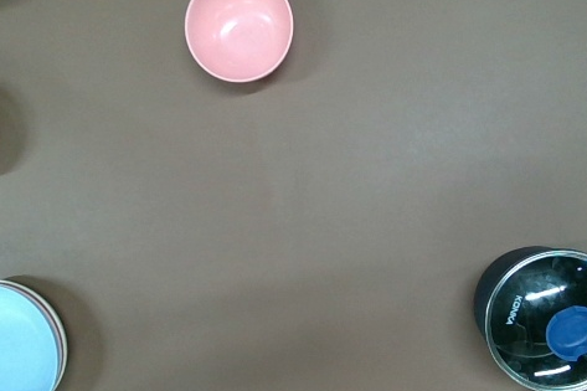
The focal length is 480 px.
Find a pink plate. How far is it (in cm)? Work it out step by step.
Location: (237, 20)
Opposite edges: (185, 25), (292, 25)
Size in pixels = 292 - 185 = 107 px
True size: about 13.7 cm
Distance from the camera = focal length * true size / size in pixels = 480 * 13.7 / 107 = 61.5 cm
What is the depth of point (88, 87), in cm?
66.7
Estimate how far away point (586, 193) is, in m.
0.623
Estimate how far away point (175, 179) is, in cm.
66.8
